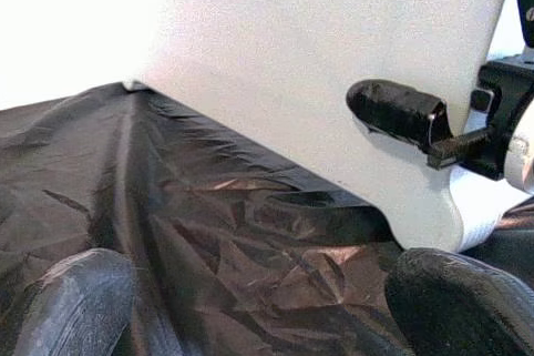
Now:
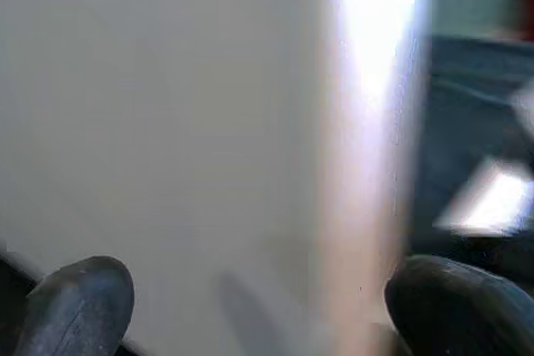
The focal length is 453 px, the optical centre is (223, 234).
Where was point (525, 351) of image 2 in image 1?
on the gripper
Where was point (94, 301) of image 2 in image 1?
on the gripper
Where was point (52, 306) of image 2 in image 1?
on the gripper
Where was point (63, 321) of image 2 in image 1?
on the gripper
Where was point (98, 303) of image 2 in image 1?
on the gripper
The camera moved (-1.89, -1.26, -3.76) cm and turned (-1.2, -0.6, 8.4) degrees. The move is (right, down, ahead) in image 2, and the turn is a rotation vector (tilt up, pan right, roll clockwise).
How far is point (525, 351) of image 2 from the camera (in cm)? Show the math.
Match in image 1: it moves with the camera, so can't triangulate
Estimated depth: about 6.5 cm
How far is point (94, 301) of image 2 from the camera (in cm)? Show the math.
Match in image 1: it moves with the camera, so can't triangulate
Estimated depth: about 8.0 cm
